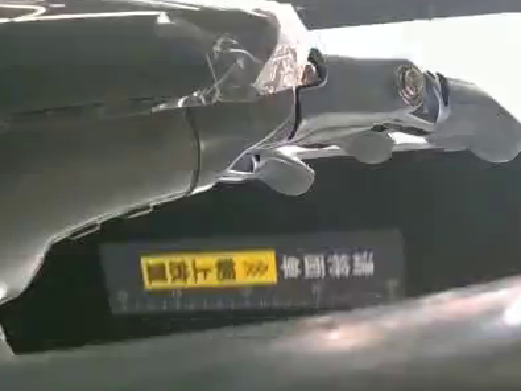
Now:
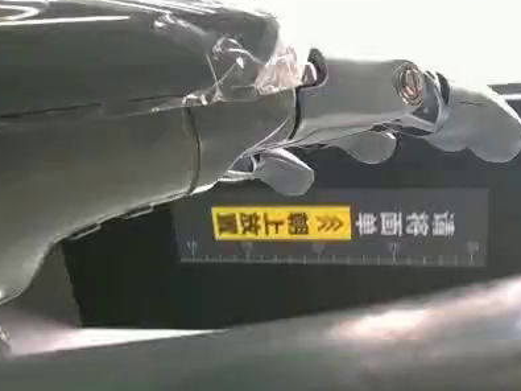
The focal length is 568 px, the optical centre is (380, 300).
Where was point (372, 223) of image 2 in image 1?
[296, 266]
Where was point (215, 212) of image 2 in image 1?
[144, 261]
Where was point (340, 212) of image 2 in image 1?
[265, 256]
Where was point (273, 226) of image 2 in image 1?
[202, 273]
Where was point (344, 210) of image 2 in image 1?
[269, 255]
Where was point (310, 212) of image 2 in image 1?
[237, 257]
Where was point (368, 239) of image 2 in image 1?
[293, 282]
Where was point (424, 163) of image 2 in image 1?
[341, 208]
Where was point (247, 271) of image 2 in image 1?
[177, 318]
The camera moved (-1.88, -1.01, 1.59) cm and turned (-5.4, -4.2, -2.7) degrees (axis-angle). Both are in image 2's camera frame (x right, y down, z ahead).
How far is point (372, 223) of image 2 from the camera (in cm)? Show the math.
Match in image 1: (296, 266)
Lens distortion: small
With the camera's turn undone = (296, 266) rotated by (5.4, 4.2, 2.7) degrees = (340, 209)
Shift in x = 340 − 372 = -32 px
Pixels from centre = 340 − 380 = -40 px
Depth = (focal length × move right − pixels from centre × move ahead) ÷ shift = (568 × (-1.88) − (-40) × 1.59) ÷ (-32) = (-1067.84 − (-63.6)) ÷ (-32) = -1004.24 ÷ (-32) = 31.4 cm
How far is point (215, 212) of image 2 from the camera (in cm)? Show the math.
Match in image 1: (144, 261)
Lens distortion: small
With the camera's turn undone = (144, 261) rotated by (5.4, 4.2, 2.7) degrees = (192, 199)
Shift in x = 192 − 215 = -23 px
Pixels from centre = 192 − 380 = -188 px
Depth = (focal length × move right − pixels from centre × move ahead) ÷ shift = (568 × (-1.88) − (-188) × 1.59) ÷ (-23) = (-1067.84 − (-298.92)) ÷ (-23) = -768.92 ÷ (-23) = 33.4 cm
